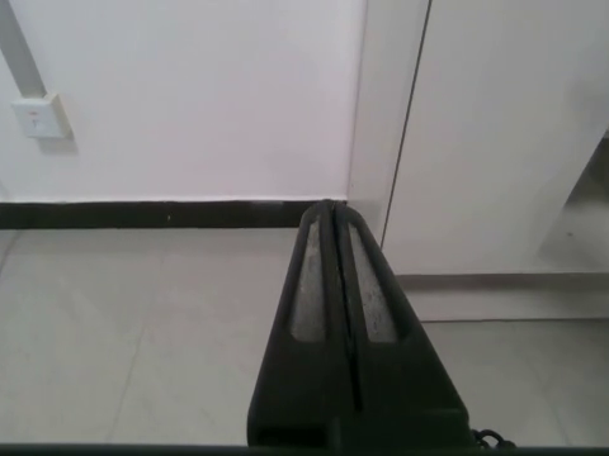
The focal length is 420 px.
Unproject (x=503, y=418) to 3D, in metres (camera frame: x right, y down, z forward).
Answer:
(0.329, 0.318, 0.677)

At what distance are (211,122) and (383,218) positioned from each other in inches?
16.06

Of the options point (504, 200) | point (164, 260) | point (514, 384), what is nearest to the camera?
point (504, 200)

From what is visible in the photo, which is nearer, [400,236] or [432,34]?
[432,34]

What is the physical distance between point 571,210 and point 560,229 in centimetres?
6.6

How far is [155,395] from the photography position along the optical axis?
672mm

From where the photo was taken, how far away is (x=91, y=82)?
0.741m

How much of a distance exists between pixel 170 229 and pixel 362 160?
0.479m

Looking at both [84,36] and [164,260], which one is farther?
[164,260]

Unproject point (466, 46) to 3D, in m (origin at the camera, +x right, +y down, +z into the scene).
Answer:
(0.177, -0.201, 0.455)

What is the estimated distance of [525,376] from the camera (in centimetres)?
73.4

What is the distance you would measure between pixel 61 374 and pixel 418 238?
0.646 m

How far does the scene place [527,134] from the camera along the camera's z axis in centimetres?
53.4

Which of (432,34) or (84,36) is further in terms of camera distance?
(84,36)

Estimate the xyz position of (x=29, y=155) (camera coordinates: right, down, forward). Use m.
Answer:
(-0.564, -0.149, 0.821)

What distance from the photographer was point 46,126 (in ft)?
2.489

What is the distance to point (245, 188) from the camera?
90.8 cm

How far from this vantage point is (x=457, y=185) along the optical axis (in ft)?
1.899

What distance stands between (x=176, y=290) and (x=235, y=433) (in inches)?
12.41

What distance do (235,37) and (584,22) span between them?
0.512 m

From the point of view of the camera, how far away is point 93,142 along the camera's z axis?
815 mm

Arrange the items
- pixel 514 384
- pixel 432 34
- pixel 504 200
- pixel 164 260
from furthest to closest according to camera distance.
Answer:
1. pixel 164 260
2. pixel 514 384
3. pixel 504 200
4. pixel 432 34

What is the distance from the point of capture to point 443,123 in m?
0.513
